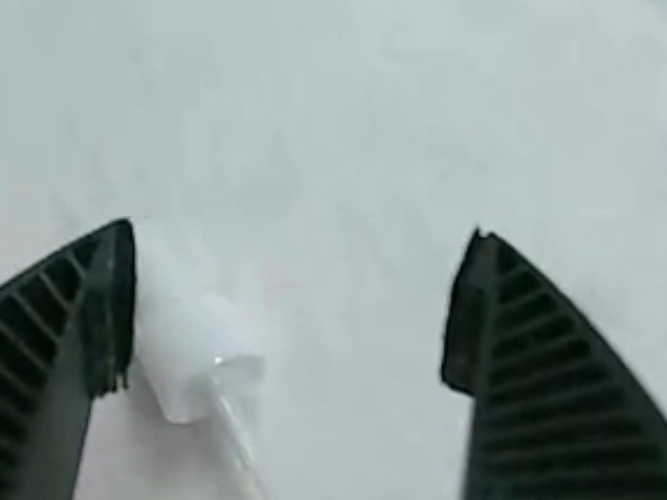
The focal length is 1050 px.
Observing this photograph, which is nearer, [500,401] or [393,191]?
[500,401]

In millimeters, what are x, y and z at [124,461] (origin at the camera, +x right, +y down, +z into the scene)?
(-45, 46, 229)

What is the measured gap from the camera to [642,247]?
24.2 cm

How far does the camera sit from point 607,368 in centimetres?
11.1

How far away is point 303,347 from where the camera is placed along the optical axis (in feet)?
0.778

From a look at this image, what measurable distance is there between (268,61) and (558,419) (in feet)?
0.607

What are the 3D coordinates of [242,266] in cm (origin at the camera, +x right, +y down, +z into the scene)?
(-2.1, 0.4, 24.7)

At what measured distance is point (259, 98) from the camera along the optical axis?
0.880 feet

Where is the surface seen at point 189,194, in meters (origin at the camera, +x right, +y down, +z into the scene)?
(-0.035, -0.014, 0.257)

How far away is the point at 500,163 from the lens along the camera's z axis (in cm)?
25.4

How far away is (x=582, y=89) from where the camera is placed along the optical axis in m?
0.262

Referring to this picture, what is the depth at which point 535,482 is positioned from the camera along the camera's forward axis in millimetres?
96

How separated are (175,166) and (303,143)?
3.3 cm

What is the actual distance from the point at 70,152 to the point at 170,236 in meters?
0.039

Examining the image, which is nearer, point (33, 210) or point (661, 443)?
point (661, 443)

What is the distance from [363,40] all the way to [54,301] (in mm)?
168

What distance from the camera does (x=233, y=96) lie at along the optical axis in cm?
27.0

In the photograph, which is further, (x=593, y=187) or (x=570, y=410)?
(x=593, y=187)

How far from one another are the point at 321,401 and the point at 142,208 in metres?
0.066

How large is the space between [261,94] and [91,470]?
10.3cm

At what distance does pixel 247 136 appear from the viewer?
0.264 meters
